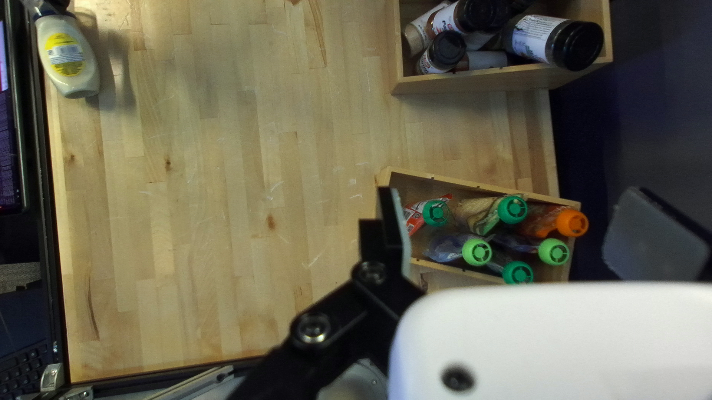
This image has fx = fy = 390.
Say the depth of the surface at (96, 339). Answer in a sentence. -> The estimated depth of the surface at (96, 339) from the camera is 56.6 centimeters.
Distance of the surface at (158, 37) from camera < 24 centimeters? Yes or no? -> No.
I want to know how far the surface at (216, 162) is from the camera. Answer in a sentence. -> The surface at (216, 162) has a depth from the camera of 58.5 centimeters.
Which one is deeper in the image, the surface at (580, 261) or the surface at (686, 25)? Answer in a sentence. -> Given the surface at (686, 25) and the surface at (580, 261), the farther one from the lens is the surface at (580, 261).
Camera-to-surface at (103, 19) range? Answer in a sentence. -> The surface at (103, 19) is at a depth of 57.4 centimeters.
In this picture, how far from the camera is the surface at (560, 335)? Answer in a sentence. -> From the look of it, the surface at (560, 335) is 7.6 centimeters from the camera.
